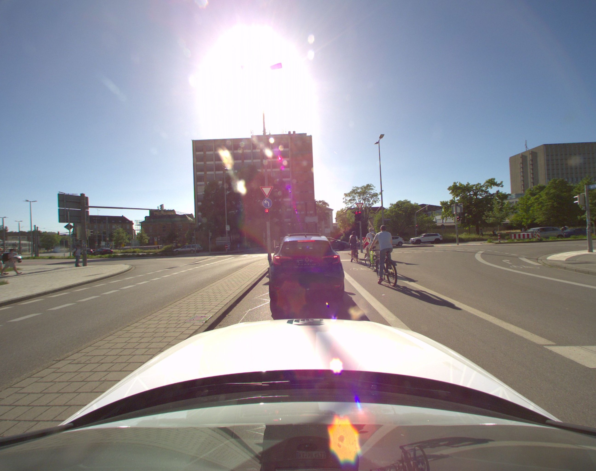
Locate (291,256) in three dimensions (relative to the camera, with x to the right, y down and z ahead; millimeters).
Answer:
(-229, 504, 5015)

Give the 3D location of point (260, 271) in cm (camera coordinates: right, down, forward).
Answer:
(-168, 148, 902)

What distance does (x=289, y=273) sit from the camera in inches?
195

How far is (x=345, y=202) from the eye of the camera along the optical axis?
224 feet

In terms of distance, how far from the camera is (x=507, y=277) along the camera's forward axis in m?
7.53

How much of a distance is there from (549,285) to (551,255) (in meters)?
8.19

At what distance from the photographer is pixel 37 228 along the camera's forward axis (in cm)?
5378

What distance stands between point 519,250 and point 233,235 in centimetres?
5265

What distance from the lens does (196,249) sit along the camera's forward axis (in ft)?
122

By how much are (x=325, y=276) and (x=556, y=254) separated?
1471cm

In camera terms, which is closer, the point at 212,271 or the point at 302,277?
the point at 302,277

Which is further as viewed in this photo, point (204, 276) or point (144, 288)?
point (204, 276)

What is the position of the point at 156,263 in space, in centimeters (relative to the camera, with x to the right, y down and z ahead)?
(-1190, 236, 1823)

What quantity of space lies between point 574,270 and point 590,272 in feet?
2.04

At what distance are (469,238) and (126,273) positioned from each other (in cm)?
4423

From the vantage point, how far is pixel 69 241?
139 ft

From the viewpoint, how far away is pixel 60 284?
8938 mm

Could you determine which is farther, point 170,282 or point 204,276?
point 204,276

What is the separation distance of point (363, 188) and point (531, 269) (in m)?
61.0

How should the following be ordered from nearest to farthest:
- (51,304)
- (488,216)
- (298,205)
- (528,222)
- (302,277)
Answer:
1. (302,277)
2. (51,304)
3. (488,216)
4. (528,222)
5. (298,205)

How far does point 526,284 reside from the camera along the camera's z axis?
21.3ft

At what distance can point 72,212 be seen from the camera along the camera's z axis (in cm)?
1893

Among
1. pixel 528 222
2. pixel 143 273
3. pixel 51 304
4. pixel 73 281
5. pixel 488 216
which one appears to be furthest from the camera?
pixel 528 222
